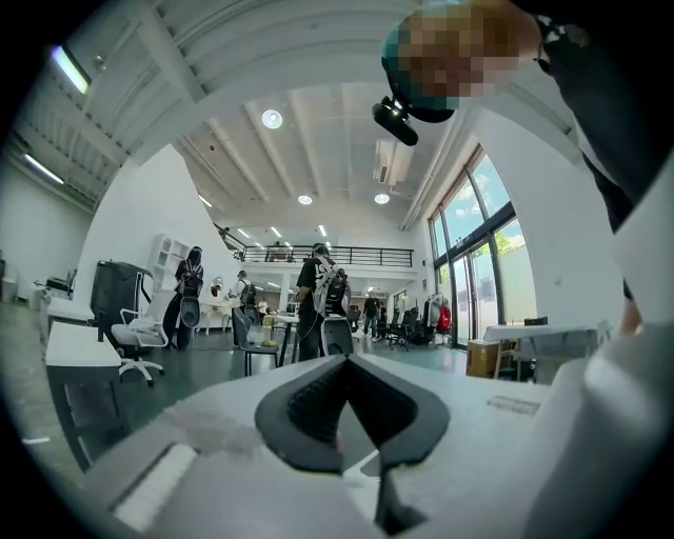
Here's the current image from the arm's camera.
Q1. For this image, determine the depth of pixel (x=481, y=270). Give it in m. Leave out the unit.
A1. 2.72

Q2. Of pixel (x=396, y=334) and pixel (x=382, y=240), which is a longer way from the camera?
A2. pixel (x=382, y=240)

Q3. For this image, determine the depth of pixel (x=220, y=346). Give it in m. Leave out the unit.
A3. 2.34

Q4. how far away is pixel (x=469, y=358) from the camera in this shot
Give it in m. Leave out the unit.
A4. 1.84

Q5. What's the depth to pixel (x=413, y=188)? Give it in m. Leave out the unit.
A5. 4.95

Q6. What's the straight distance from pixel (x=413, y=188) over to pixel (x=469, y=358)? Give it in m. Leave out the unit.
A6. 5.34

